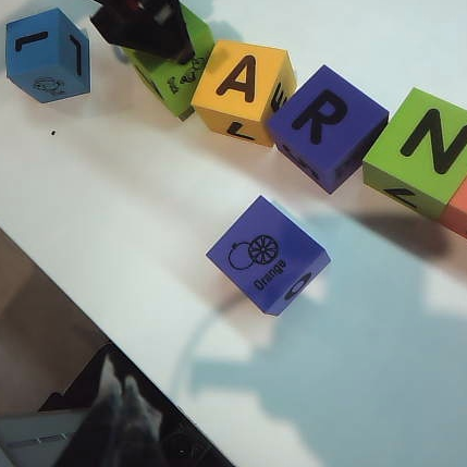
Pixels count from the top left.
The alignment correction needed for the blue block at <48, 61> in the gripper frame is 94 mm left and 30 mm down.
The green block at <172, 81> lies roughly 288 mm from the fingertips.
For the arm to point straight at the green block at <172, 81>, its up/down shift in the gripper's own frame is 29 mm down.
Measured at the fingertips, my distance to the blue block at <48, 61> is 352 mm.
